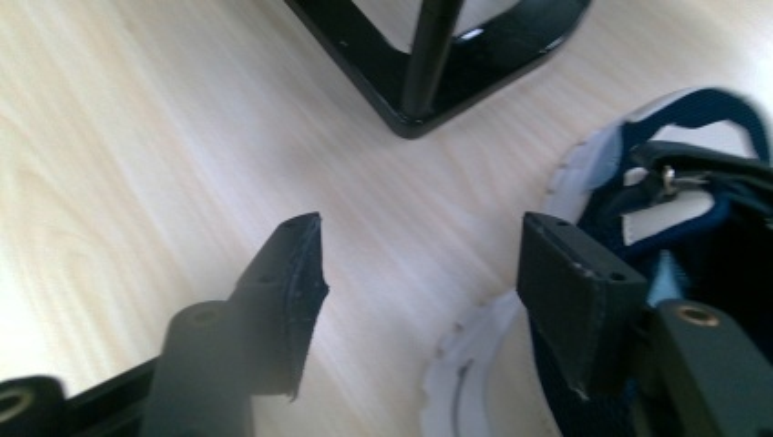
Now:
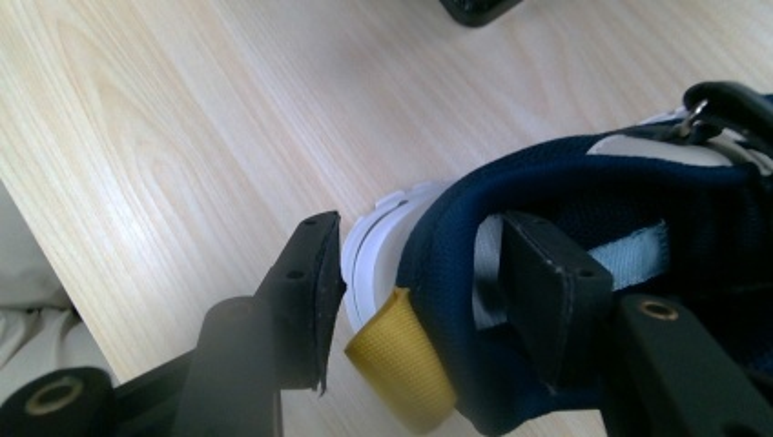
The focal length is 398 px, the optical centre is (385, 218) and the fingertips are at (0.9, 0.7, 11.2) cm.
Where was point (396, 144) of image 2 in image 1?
[342, 239]
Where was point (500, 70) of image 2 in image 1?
[435, 175]
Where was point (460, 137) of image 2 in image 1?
[404, 233]
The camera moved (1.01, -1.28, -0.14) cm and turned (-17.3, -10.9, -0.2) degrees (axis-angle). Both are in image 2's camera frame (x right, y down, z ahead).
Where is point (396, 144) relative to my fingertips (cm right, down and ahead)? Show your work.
In image 1: (342, 239)
Lens distortion: small
Corrected for the turn = (342, 239) rotated by (17.3, 10.9, 0.2) degrees = (419, 116)
Parallax in y = 116 − 144 = -28 px
Pixels from centre = 116 − 218 = -102 px
Depth = (focal length × move down − pixels from centre × move ahead) / parallax = (398 × (-1.28) − (-102) × (-0.14)) / (-28) = (-509.44 − 14.28) / (-28) = -523.72 / (-28) = 18.7 cm
Right of the camera = (x − centre x) × depth / focal length = (396 − 385) × 18.7 / 398 = 0.5 cm
Down from the camera = (y − centre y) × depth / focal length = (144 − 218) × 18.7 / 398 = -3.5 cm
From the fingertips = (right, down, depth) − fingertips = (0.5, -3.5, 18.7) − (0.9, 0.7, 11.2) = (-0.4, -4.2, 7.5) cm
If I closed now, would that point be between the fingertips? no
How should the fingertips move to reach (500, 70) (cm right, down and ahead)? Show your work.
In image 1: (435, 175)
Lens distortion: small
Corrected for the turn = (435, 175) rotated by (17.3, 10.9, 0.2) degrees = (524, 40)
Parallax in y = 40 − 70 = -30 px
Pixels from centre = 40 − 218 = -178 px
Depth = (focal length × move down − pixels from centre × move ahead) / parallax = (398 × (-1.28) − (-178) × (-0.14)) / (-30) = (-509.44 − 24.92) / (-30) = -534.36 / (-30) = 17.8 cm
Right of the camera = (x − centre x) × depth / focal length = (500 − 385) × 17.8 / 398 = 5.1 cm
Down from the camera = (y − centre y) × depth / focal length = (70 − 218) × 17.8 / 398 = -6.6 cm
From the fingertips = (right, down, depth) − fingertips = (5.1, -6.6, 17.8) − (0.9, 0.7, 11.2) = (4.2, -7.3, 6.6) cm
If I closed now, would that point be between the fingertips? no
